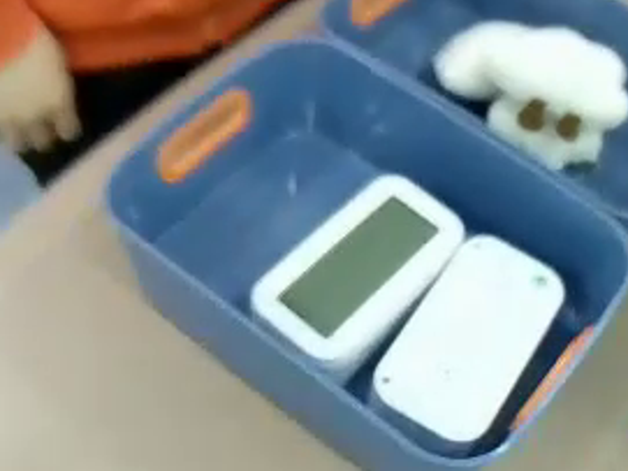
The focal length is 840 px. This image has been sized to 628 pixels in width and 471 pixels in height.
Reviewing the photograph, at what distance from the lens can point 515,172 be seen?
0.517 m

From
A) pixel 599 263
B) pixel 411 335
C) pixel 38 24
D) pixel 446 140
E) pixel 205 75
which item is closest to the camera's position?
pixel 411 335

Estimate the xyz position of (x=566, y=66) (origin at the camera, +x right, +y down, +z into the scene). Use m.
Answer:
(0.172, -0.122, 0.561)

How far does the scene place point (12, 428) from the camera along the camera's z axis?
1.628 feet

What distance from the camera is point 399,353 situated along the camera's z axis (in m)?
0.467

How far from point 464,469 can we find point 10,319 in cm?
31.7

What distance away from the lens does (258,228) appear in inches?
22.69

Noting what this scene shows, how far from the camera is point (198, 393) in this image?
51.5cm

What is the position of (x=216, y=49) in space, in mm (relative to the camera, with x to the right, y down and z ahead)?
(-96, -179, 799)

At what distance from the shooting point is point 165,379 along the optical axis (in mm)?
519

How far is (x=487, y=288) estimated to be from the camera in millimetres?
496

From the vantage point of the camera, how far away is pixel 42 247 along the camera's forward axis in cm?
57.0

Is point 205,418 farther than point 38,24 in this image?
No

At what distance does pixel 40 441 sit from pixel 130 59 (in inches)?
14.69

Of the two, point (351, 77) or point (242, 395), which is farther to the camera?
point (351, 77)

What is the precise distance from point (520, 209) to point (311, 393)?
0.627 feet

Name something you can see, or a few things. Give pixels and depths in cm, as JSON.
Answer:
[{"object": "basket", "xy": [202, 226], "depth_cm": 57.3}]

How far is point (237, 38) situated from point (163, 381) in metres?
0.397
